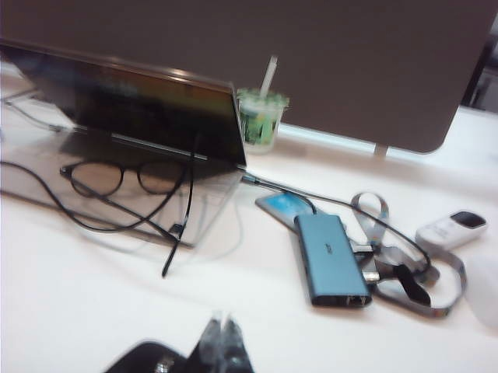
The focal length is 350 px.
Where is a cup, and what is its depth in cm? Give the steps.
Location: (260, 112)
Endpoints: (263, 97), (263, 152)
Apparent span = 152 - 97 = 55 px
Physical span ≈ 9.4 cm
Distance = focal length · physical span / apparent span = 350 · 9.4 / 55 = 59.8 cm
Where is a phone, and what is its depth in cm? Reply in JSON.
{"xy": [284, 206], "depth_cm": 46.9}
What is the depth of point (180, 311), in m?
0.296
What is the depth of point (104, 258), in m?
0.338
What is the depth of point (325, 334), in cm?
29.8
